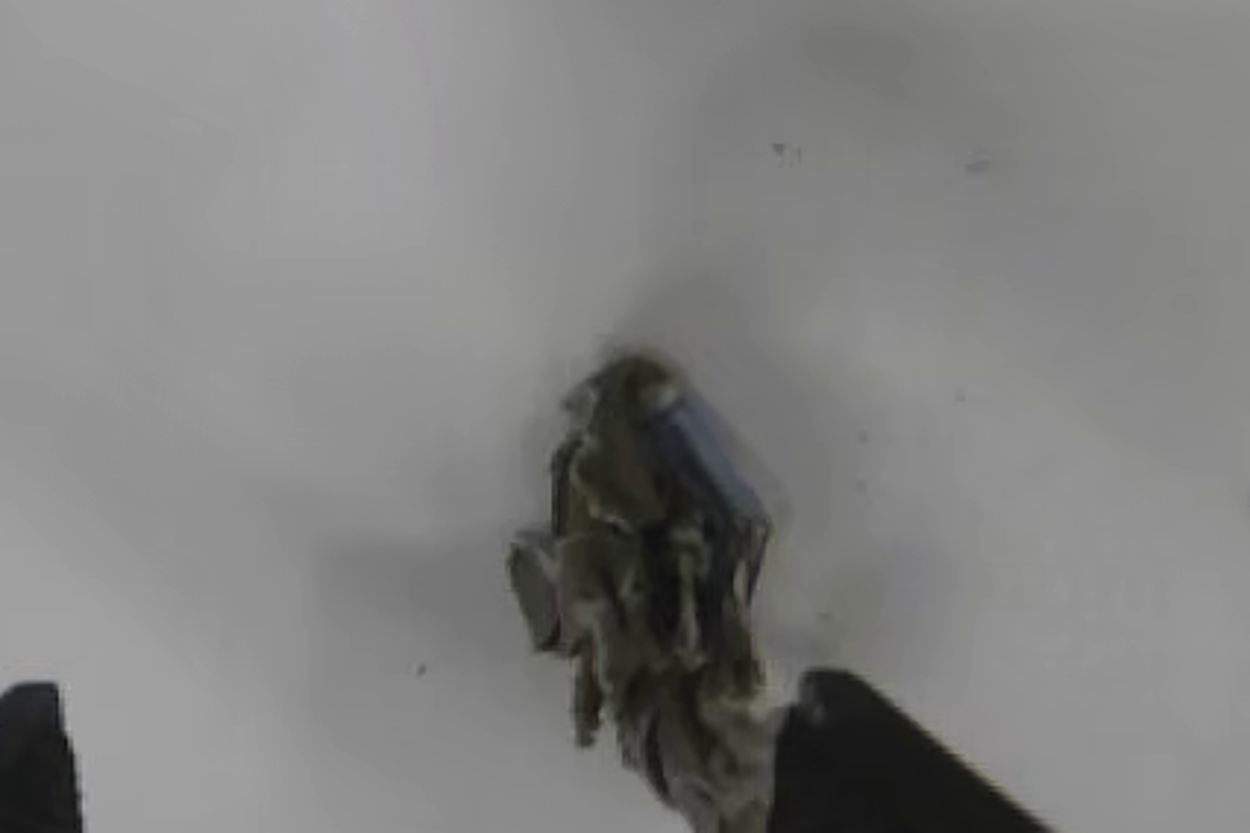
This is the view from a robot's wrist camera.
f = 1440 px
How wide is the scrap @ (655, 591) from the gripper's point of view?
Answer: 25 mm
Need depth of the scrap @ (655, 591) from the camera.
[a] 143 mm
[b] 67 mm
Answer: [a]
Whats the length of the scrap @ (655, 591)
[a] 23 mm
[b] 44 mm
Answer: [b]
